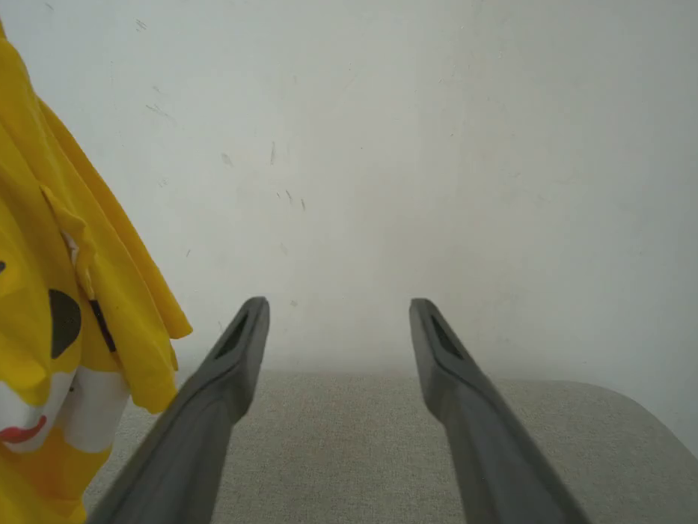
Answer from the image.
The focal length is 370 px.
Relative to the camera, the pale wall at (500,142) sits at a depth of 42.0 centimetres.
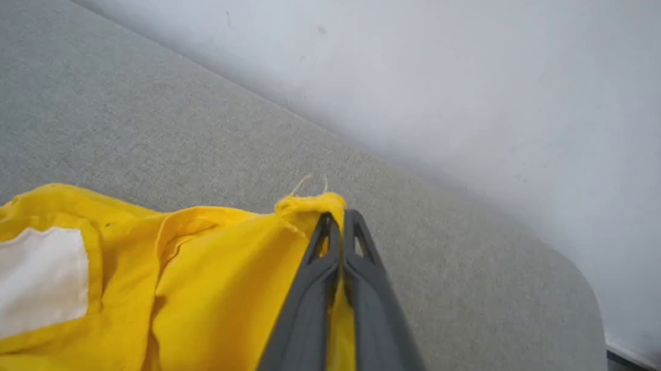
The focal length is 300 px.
Relative to the camera, the grey tabletop at (471,278) sits at a depth of 28.7 centimetres.
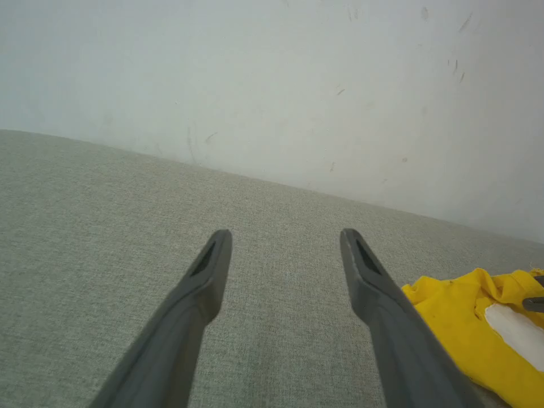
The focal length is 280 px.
Relative to the camera, pixel (415,160) sits at a depth of 48.3 centimetres.
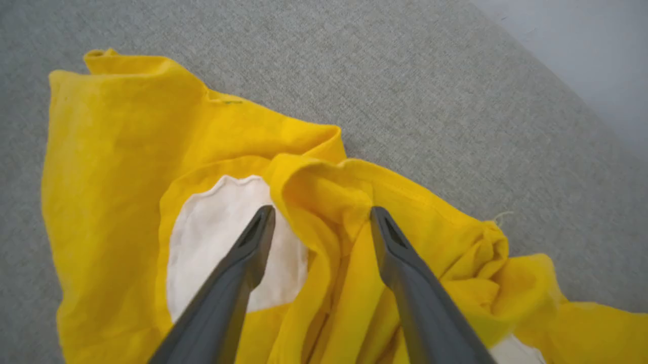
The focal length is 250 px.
Relative to the camera, the garment at (111,151) sits at a depth of 10.1 centimetres.
